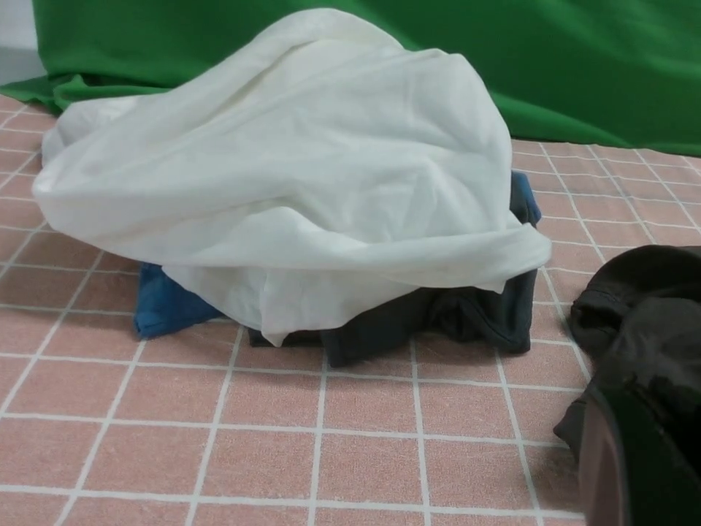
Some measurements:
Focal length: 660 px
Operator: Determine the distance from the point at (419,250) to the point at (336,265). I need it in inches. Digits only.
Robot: 1.6
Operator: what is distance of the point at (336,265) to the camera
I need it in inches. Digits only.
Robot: 12.3
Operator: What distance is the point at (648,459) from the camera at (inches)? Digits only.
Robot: 3.5
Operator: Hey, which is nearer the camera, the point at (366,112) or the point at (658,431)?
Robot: point at (658,431)
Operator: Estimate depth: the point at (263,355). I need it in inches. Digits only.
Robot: 13.8
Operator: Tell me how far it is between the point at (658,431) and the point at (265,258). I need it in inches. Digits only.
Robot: 9.6
